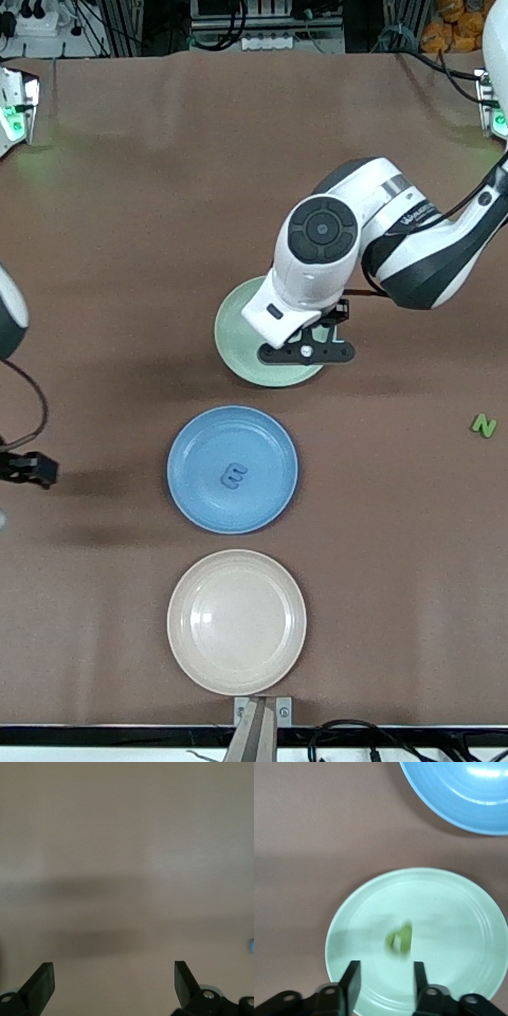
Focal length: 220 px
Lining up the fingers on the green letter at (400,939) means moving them 1.0 centimetres right and 0.5 centimetres up.
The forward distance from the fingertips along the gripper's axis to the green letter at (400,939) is 9.0 centimetres.
